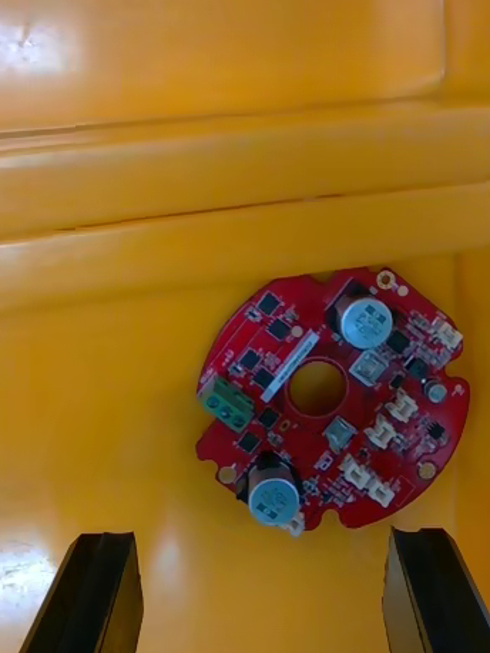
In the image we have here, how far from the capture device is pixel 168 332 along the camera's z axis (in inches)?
7.21

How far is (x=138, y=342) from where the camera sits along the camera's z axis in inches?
7.19

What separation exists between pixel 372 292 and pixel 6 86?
125 mm

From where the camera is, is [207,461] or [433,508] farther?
[433,508]

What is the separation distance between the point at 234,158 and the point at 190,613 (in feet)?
0.595

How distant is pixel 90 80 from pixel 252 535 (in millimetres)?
165

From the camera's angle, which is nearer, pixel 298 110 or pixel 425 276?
pixel 298 110

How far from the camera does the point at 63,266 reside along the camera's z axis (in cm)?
10.8

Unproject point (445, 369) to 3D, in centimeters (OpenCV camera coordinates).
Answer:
(7.1, 1.5, 19.6)

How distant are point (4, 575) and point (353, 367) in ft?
0.459

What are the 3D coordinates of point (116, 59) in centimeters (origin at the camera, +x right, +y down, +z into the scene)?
(-3.7, -7.6, 15.5)

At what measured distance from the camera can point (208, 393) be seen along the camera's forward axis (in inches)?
7.04

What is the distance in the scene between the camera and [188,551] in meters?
0.210

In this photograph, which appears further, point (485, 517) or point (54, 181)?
point (485, 517)

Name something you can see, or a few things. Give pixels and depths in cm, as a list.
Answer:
- board [331, 399]: 19.5 cm

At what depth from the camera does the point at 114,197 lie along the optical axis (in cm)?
10.5

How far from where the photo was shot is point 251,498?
0.177 m

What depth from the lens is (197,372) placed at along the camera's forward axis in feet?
0.619
